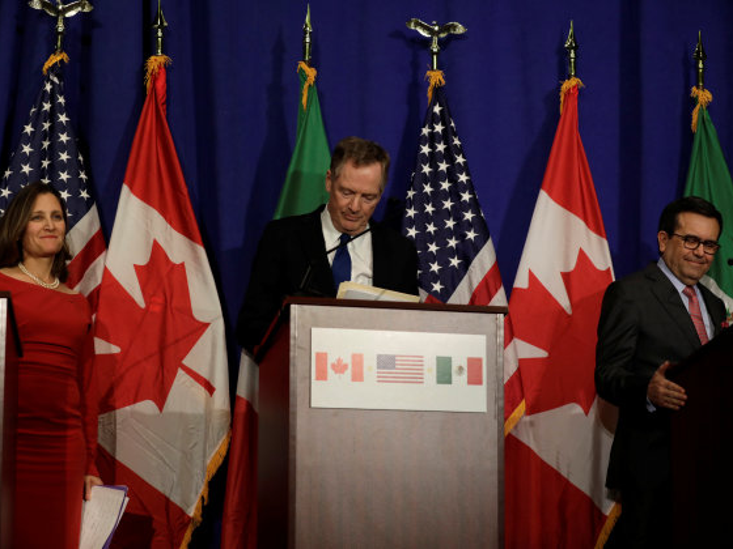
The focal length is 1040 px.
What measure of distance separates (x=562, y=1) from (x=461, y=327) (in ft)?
9.52

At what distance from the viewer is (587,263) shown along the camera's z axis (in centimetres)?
471

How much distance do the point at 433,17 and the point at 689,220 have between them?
1.73m

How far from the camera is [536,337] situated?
15.0 feet

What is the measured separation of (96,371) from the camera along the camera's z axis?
389 centimetres

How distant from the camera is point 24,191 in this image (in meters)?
3.68

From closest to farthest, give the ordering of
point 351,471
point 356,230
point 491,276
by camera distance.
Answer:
point 351,471 < point 356,230 < point 491,276

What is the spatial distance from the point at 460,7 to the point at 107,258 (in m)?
2.10

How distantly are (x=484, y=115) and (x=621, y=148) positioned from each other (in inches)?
27.4

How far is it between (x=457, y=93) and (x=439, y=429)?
2.61m

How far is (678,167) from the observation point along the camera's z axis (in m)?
5.10

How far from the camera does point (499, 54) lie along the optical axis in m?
5.06

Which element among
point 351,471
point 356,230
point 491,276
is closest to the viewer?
point 351,471

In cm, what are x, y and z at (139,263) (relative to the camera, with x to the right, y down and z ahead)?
(-95, -5, 435)

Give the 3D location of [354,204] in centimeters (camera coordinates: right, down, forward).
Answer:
(-4, -25, 371)

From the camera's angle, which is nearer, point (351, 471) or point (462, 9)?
point (351, 471)

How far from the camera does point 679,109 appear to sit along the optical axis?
513 cm

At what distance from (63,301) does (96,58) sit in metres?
1.55

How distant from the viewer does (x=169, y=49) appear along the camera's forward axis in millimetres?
4786

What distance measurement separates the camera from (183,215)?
4.49m

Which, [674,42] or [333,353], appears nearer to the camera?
[333,353]

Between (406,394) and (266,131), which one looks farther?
(266,131)

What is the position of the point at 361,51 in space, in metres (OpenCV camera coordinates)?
(-0.02, -1.06, 4.96)
